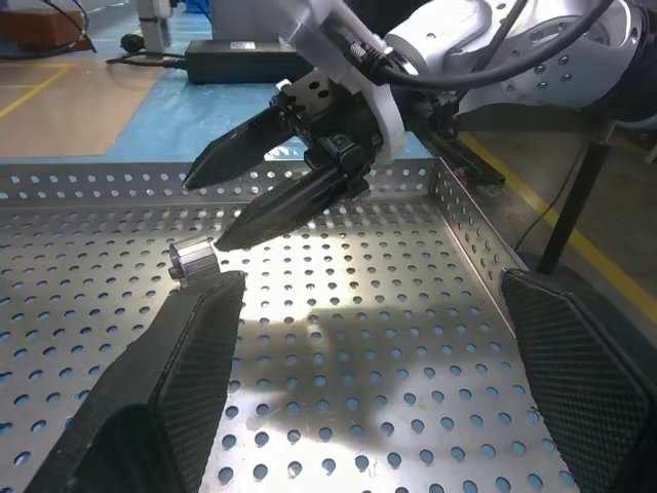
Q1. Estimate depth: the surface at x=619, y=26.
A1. Somewhere near 218 mm.

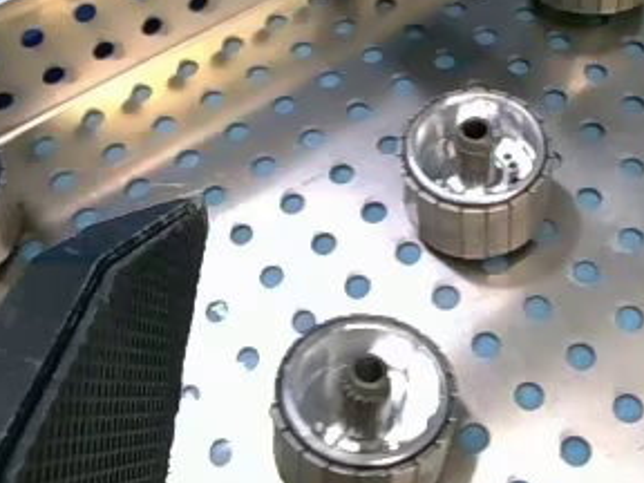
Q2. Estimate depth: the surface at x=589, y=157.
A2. Somewhere near 220 mm.

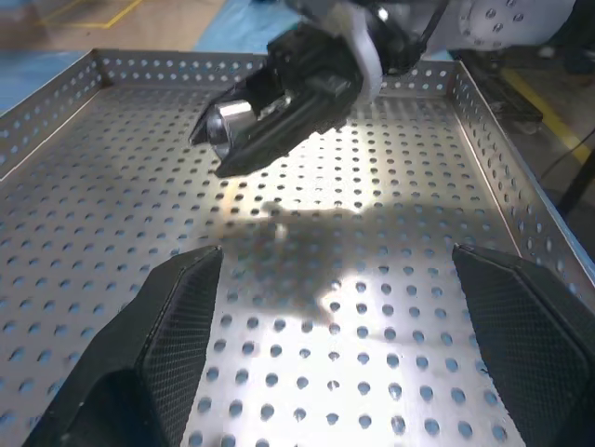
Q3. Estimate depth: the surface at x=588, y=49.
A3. Somewhere near 235 mm.

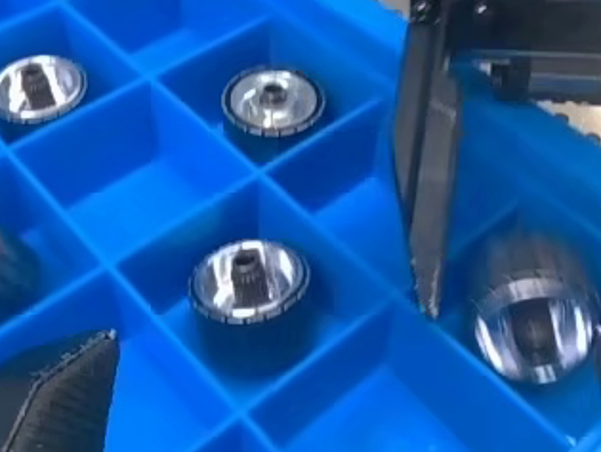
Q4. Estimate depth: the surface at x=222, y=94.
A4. Somewhere near 269 mm.

